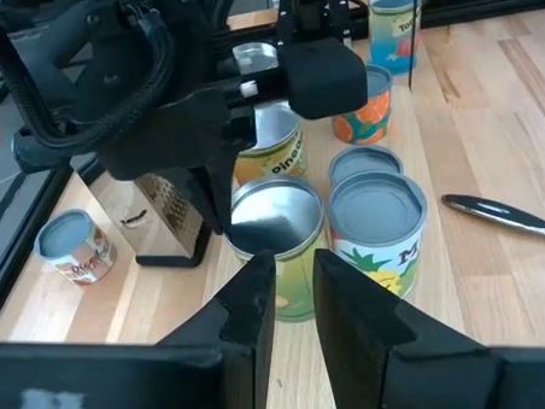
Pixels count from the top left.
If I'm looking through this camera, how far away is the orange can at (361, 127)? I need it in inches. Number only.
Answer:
15.7
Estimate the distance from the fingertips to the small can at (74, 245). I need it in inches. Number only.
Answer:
14.1
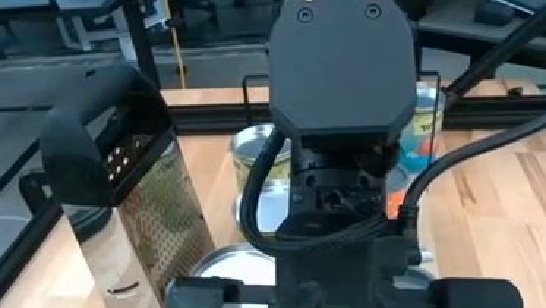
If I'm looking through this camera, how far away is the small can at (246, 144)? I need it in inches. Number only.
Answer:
18.3
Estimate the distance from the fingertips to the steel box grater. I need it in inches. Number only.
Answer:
11.5
